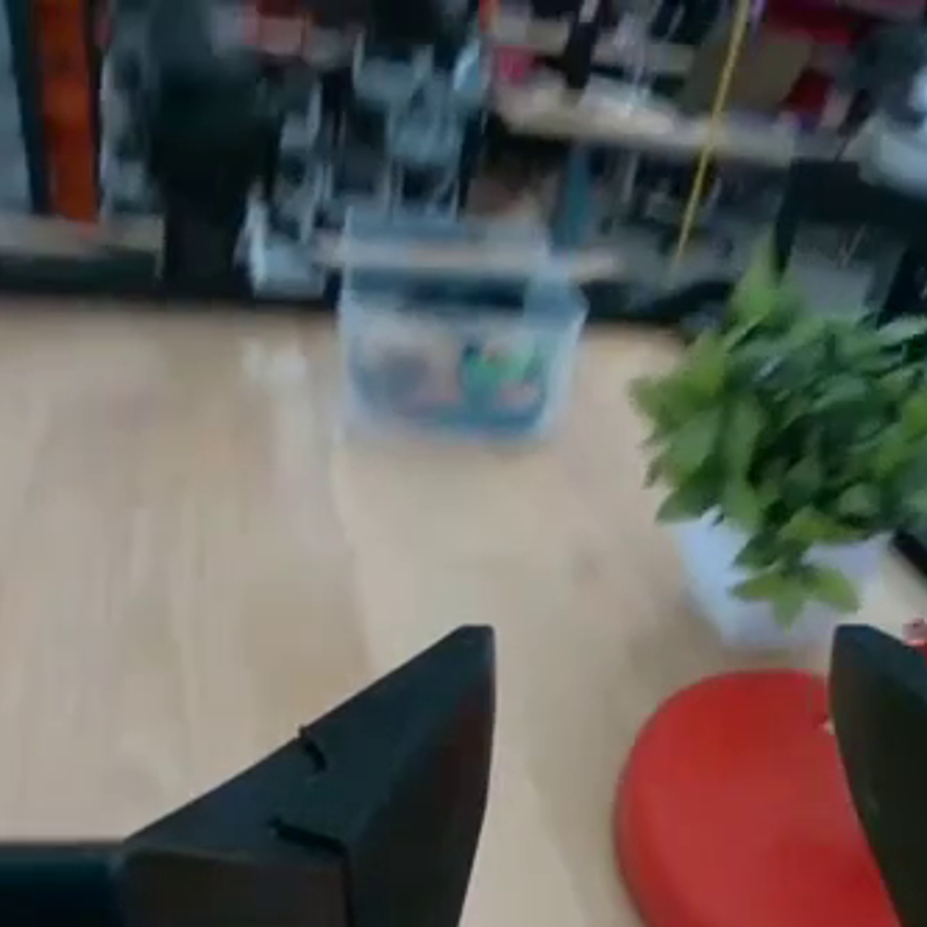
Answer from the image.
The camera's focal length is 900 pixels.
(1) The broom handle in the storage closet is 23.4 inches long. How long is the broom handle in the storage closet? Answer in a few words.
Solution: 23.4 inches long
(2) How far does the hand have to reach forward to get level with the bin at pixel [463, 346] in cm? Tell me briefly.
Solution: Close to 41.3 centimetres.
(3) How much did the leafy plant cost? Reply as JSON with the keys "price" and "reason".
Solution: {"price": null, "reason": "The photo doesn't show what the plant cost, so I can't tell."}
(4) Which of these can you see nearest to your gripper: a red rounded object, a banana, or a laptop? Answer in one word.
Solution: Red
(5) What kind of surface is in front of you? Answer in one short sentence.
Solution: It is a light wood-toned surface.
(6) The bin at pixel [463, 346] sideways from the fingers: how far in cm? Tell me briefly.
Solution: About 7.4 centimetres to the left.
